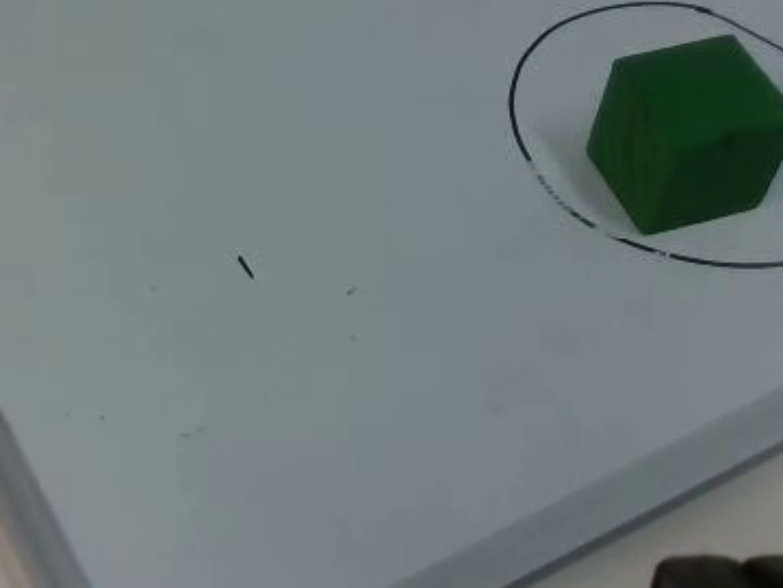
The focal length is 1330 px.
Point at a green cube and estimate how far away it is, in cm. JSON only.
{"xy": [690, 133], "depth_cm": 48.2}
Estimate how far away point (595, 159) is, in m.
0.534
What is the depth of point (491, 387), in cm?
47.0
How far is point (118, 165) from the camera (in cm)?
54.6
